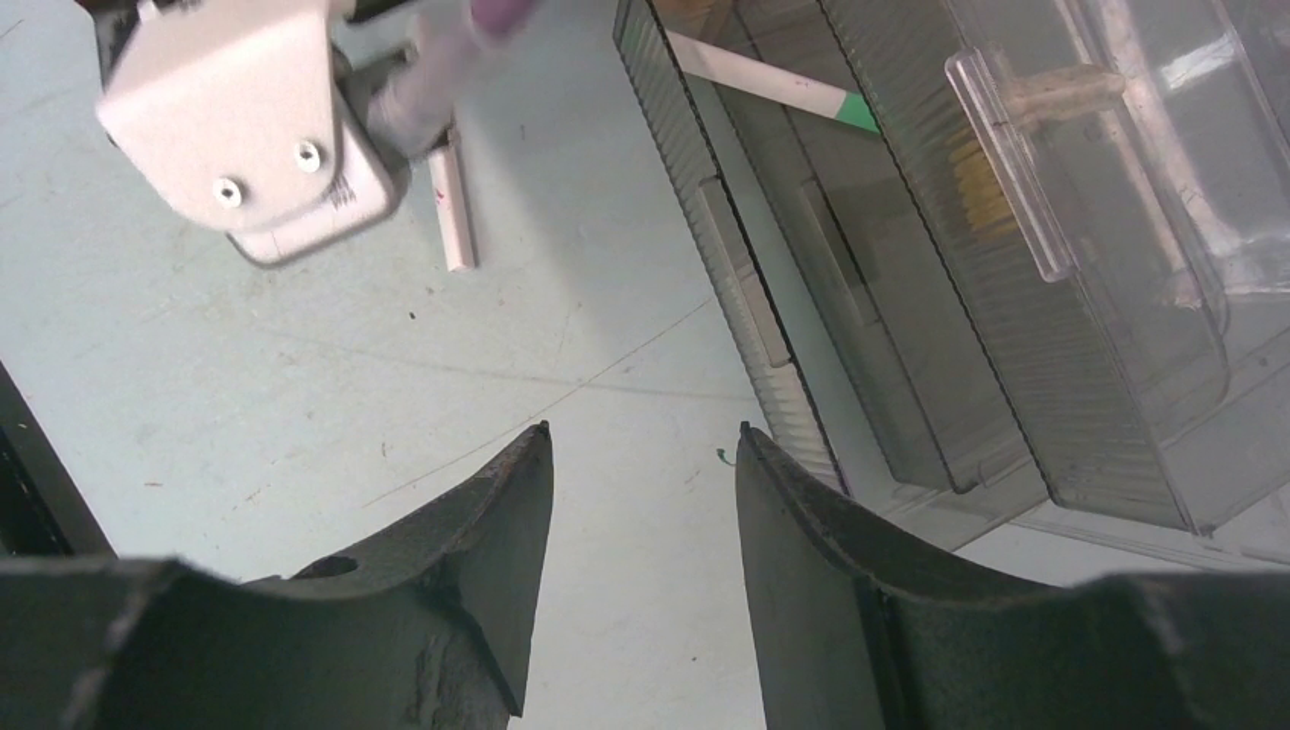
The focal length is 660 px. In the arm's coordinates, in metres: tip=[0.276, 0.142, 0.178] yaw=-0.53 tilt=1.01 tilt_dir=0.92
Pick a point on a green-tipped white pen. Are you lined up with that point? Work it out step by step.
Green-tipped white pen: pixel (709, 61)
Going straight down, the gripper lands at: (581, 437)
Gap right in the picture ≈ 0.044 m
Gap up in the picture ≈ 0.152 m
Picture right, in the arm's axes = (cos(yaw), sin(yaw)) = (cos(-0.53), sin(-0.53)) = (0.863, -0.506)
Picture up, in the arm's axes = (-sin(yaw), cos(yaw)) = (0.506, 0.863)
Move = gap right × picture right + gap up × picture up = 0.044 × (0.863, -0.506) + 0.152 × (0.506, 0.863) = (0.115, 0.109) m
Target = tip + move = (0.276, 0.142) + (0.115, 0.109) = (0.391, 0.251) m
Length of the move = √(0.115² + 0.109²) = 0.158 m
Lined up (within 0.02 m)? 0.158 ≥ 0.02, so no
